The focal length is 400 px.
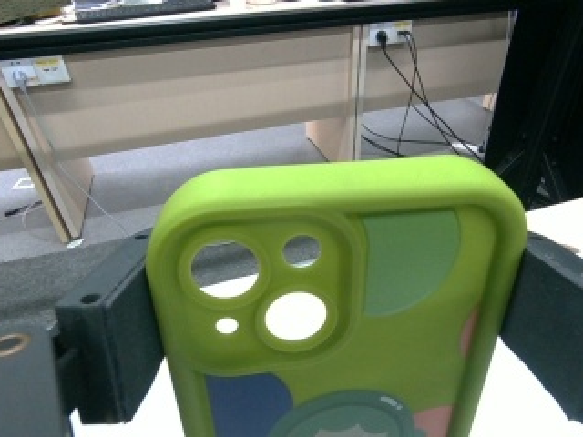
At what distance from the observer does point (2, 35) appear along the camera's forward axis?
0.797 metres

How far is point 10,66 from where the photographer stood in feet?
3.813

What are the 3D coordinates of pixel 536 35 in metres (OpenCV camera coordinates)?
(0.720, -0.538, 1.136)

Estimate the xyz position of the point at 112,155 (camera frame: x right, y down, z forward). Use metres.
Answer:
(-0.971, -0.341, 2.144)

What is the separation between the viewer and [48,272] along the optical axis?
55.21 inches

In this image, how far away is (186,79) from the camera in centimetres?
136.5

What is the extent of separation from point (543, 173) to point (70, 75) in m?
1.597

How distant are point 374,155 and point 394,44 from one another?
60.4cm

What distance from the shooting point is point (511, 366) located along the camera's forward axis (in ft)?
1.007

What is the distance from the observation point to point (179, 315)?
73 millimetres

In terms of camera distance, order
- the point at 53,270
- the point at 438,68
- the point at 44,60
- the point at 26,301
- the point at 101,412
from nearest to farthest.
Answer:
the point at 101,412 → the point at 44,60 → the point at 26,301 → the point at 53,270 → the point at 438,68

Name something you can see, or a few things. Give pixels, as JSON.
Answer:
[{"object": "phone case", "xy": [343, 301]}]

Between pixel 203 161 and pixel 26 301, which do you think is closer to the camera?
pixel 26 301

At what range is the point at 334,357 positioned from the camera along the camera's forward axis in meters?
0.080

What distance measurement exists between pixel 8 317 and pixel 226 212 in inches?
59.07

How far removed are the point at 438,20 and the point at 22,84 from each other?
146.7cm

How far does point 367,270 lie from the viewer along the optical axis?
7.1 centimetres

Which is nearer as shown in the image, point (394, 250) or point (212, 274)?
point (394, 250)
